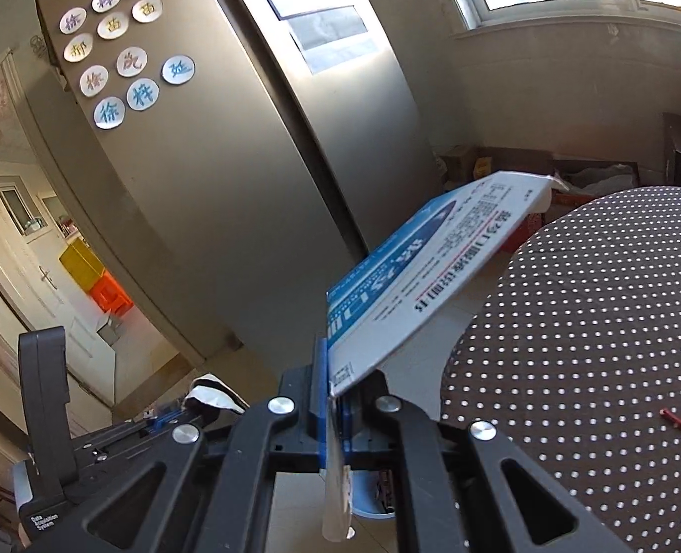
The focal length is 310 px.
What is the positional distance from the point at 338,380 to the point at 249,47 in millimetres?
839

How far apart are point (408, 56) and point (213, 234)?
4.143ft

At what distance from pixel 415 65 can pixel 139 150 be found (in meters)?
1.297

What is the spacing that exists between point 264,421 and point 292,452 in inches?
0.44

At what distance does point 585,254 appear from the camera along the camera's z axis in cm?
21.5

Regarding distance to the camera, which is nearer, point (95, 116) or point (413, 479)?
point (413, 479)

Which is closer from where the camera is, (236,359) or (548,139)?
(548,139)

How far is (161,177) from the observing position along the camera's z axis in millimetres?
600

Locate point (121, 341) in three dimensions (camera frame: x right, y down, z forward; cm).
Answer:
(-212.6, 65.6, 239.2)

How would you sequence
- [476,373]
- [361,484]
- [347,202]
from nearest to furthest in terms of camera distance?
[476,373] < [361,484] < [347,202]

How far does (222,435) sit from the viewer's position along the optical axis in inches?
2.92

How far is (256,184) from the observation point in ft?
2.414

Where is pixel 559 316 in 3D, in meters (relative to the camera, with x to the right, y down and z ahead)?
(0.170, 0.032, 0.191)

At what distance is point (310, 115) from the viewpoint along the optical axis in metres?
0.749

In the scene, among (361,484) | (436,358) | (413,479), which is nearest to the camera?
(413,479)

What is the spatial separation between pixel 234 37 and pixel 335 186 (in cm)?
52.3

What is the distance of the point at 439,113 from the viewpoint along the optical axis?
1320mm

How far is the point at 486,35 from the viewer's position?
0.846 metres

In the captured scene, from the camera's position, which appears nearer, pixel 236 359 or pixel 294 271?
pixel 294 271

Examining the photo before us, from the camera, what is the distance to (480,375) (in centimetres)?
19.4

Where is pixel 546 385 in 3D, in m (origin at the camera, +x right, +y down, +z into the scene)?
(0.137, 0.073, 0.160)

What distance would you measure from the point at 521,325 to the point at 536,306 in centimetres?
2.4

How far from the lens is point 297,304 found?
36.26 inches
